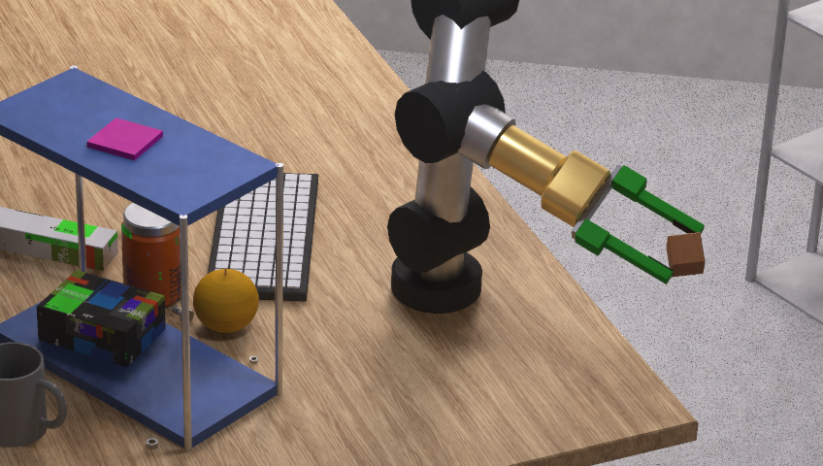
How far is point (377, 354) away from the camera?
310.6 cm

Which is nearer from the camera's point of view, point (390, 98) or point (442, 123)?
point (442, 123)

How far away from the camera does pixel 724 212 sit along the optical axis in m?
4.89

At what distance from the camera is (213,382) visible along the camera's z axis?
3019 mm

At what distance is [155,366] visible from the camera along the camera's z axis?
304.4cm

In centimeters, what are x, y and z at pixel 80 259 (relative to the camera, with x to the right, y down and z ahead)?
(-42.1, 3.4, 318.6)

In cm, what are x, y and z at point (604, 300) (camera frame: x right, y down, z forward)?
(35.4, 12.4, 461.5)

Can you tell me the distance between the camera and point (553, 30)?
5349mm

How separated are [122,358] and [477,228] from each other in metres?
0.48

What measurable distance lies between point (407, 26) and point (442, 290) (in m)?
2.28

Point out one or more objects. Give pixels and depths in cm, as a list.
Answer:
- jar (150, 252): 312.9 cm
- box (101, 317): 303.8 cm

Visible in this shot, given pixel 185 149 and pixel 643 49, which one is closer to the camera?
pixel 185 149

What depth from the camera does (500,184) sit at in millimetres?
4957

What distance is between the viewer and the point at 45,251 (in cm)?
326.3

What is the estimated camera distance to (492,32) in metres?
5.37

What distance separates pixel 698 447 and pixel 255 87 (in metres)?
1.07

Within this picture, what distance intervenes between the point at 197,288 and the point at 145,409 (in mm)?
207

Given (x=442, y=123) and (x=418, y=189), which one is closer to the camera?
(x=442, y=123)
